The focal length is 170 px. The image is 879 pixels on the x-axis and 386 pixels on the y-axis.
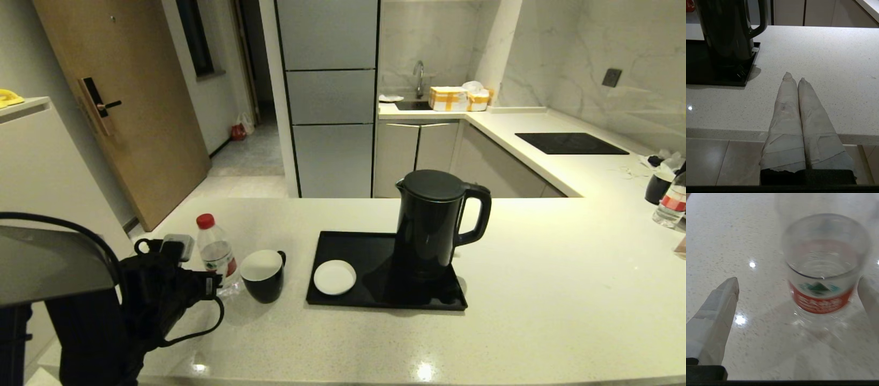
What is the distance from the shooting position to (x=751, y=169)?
110.0 cm

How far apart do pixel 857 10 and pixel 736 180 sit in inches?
56.18

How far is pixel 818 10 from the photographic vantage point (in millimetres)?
1738

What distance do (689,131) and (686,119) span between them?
1.06 inches

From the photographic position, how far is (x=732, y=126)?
352 millimetres

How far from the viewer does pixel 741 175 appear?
3.524 ft

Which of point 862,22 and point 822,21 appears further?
point 822,21

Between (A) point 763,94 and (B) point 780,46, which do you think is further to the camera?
(B) point 780,46

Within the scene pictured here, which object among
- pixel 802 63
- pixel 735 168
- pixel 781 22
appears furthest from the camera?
pixel 781 22

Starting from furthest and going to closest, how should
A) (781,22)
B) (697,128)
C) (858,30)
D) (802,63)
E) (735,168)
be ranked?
(781,22), (735,168), (858,30), (802,63), (697,128)

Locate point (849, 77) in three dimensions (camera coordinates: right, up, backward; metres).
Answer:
(0.190, 0.055, -0.487)

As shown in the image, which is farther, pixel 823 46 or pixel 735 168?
pixel 735 168

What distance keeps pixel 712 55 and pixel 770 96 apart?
0.729ft

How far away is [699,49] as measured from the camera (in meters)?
0.561

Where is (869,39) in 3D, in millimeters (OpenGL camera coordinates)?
(338, 221, -663)

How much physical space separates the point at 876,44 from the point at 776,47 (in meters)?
0.374

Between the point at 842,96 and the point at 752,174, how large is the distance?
88.5 centimetres

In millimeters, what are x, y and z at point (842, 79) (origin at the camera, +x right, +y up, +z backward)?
(167, 47, -478)

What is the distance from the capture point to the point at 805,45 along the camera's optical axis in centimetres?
61.9

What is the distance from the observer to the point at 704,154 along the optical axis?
117.2 cm

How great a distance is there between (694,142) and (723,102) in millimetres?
1029

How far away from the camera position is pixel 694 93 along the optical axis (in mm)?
412

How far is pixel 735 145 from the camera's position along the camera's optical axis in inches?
47.91
